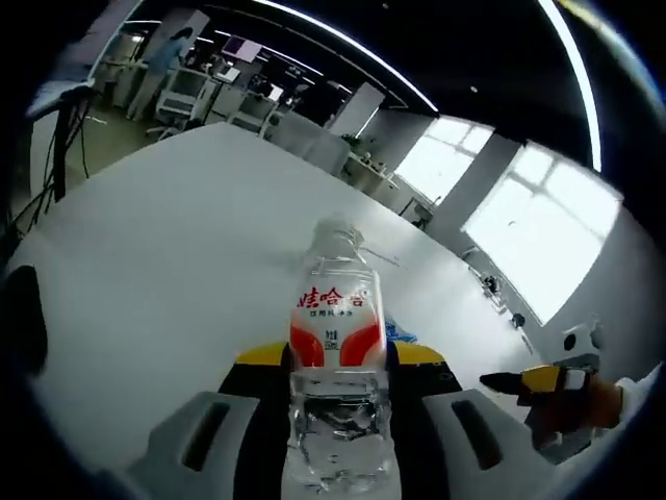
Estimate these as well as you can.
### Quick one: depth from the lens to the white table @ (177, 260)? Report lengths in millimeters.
Roughly 201 mm from the viewpoint.

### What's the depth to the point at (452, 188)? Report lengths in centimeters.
Maybe 297.3 cm.

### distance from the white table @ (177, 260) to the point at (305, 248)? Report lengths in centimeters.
Straight line: 22.5 cm.

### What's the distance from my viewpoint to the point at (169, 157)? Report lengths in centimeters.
About 32.8 cm.

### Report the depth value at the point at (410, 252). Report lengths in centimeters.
The camera is 77.7 cm from the point at (410, 252).

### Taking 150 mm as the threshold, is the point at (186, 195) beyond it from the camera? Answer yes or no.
yes

